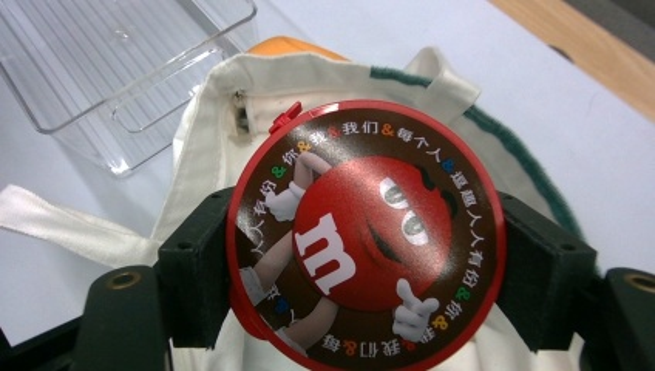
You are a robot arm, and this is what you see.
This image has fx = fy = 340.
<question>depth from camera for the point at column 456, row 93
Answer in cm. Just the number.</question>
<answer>17.0</answer>
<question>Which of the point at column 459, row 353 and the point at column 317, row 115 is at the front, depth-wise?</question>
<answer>point at column 317, row 115</answer>
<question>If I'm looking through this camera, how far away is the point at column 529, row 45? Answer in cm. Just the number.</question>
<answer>32.9</answer>
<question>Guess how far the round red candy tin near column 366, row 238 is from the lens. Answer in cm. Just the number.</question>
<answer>7.0</answer>
